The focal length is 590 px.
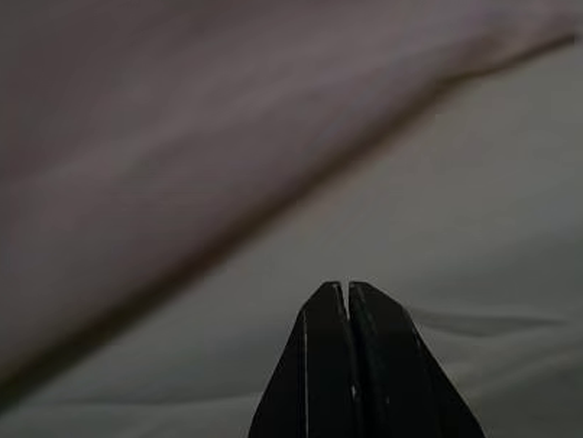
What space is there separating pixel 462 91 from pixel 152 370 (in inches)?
5.82

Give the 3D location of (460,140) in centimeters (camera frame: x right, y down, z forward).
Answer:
(6.1, -2.8, 21.1)

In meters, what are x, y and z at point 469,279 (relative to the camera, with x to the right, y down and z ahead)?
(0.061, 0.021, 0.199)

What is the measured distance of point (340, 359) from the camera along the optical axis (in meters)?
0.08

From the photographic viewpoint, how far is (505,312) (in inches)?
8.02

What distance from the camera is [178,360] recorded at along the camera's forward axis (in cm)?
16.4

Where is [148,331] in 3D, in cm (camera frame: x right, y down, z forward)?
(-3.9, 3.1, 15.9)

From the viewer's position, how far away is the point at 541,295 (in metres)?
0.21

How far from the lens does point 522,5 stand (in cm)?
24.7

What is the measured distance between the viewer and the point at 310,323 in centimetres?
9.3

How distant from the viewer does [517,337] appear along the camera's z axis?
20.5cm

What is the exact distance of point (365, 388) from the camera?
0.08 meters

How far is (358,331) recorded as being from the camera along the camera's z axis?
0.09 m
